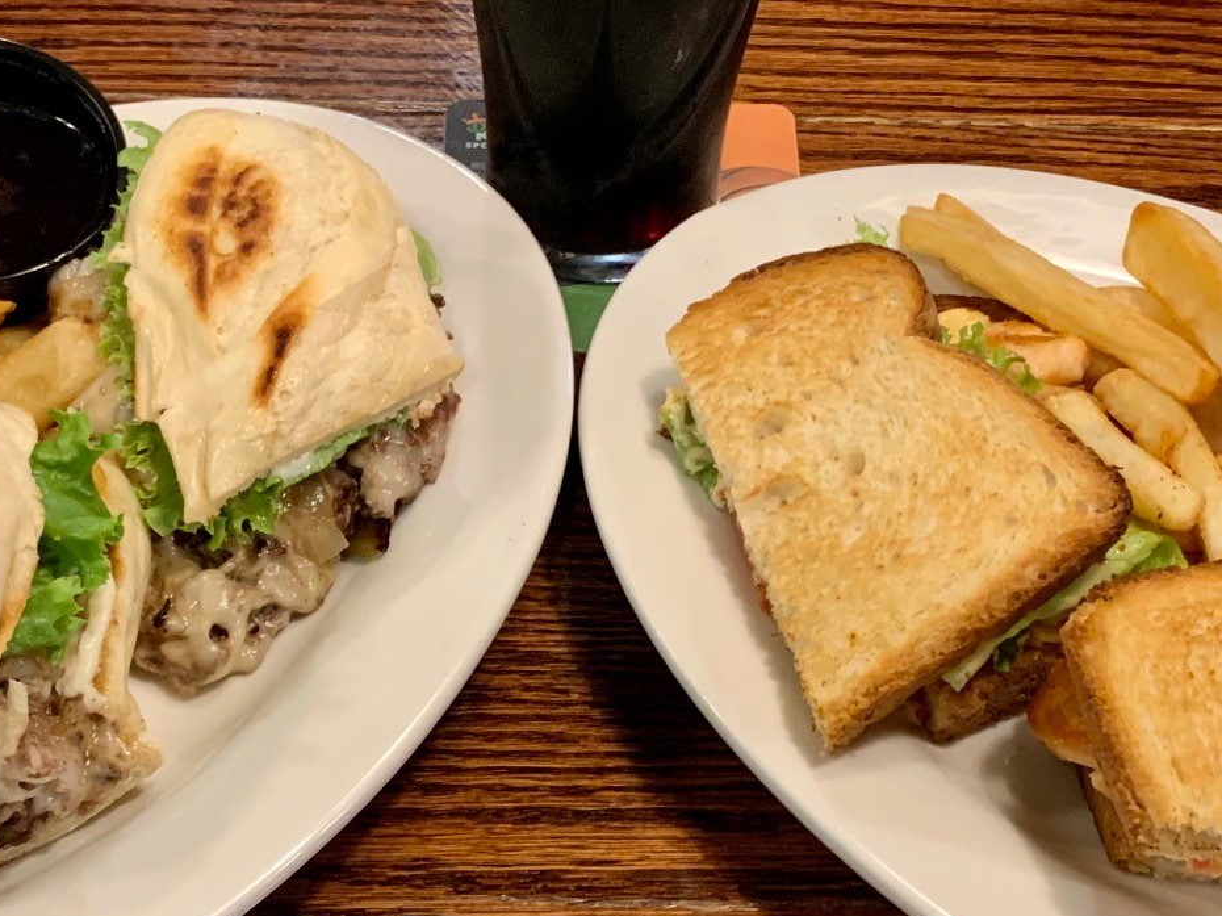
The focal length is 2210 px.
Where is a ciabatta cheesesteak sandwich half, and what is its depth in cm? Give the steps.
Pixel: (259, 375)
Edge pixels: (255, 666), (263, 116)
Size in pixels = √((263 - 255)² + (666 - 116)²) = 550 px
Physical size ≈ 11.2 cm
Depth = focal length × physical size / size in pixels = 2210 × 11.2 / 550 = 45.0 cm
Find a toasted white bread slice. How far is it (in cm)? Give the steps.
Pixel: (881, 476)
Edge pixels: (756, 270), (979, 641)
Size in pixels = √((979 - 756)² + (641 - 270)²) = 433 px
Physical size ≈ 8.6 cm
Depth = focal length × physical size / size in pixels = 2210 × 8.6 / 433 = 43.9 cm
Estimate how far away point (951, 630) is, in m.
0.416
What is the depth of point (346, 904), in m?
0.423
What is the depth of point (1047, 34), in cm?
60.0
